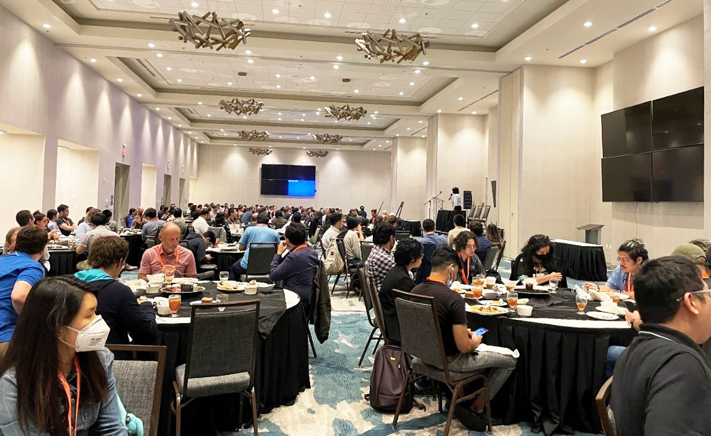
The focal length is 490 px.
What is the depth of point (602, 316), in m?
3.410
